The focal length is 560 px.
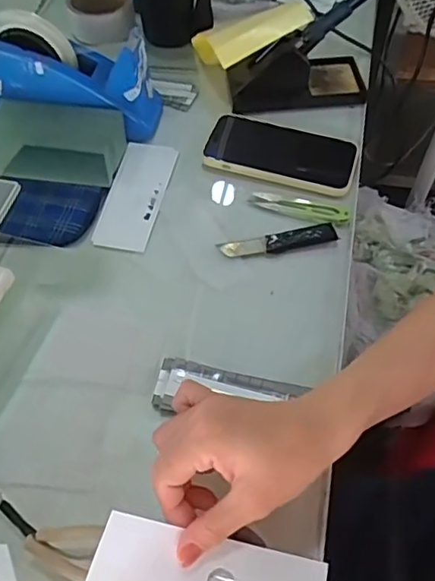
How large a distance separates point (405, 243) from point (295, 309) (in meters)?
0.639

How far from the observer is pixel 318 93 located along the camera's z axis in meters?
0.668

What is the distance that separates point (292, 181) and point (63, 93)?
26.4cm

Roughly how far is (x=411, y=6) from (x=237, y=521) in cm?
79.8

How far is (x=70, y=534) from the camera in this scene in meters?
0.379

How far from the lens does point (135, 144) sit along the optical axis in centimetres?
62.5

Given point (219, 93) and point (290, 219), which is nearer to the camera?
point (290, 219)

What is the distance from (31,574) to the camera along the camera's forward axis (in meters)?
0.385

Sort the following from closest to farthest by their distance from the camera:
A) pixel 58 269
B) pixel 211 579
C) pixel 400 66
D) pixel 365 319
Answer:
pixel 211 579 → pixel 58 269 → pixel 365 319 → pixel 400 66

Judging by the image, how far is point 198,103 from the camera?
66.4cm

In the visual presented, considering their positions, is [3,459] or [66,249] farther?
[66,249]

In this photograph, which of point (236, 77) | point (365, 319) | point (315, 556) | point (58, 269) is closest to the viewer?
point (315, 556)

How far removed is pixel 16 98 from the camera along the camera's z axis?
597mm

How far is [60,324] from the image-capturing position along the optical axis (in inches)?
19.15

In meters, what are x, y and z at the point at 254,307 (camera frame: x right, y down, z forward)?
(0.034, 0.016, 0.512)

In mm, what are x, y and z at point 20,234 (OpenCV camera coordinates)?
(-196, -56, 550)

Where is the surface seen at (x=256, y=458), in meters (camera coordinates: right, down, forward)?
(0.023, 0.101, 0.339)

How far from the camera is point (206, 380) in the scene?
449 mm

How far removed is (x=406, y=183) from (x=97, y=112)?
122.3 cm

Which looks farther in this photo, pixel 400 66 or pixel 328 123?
pixel 400 66

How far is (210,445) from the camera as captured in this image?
337 millimetres

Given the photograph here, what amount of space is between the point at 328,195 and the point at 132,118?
0.230 metres

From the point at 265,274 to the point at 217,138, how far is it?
181mm
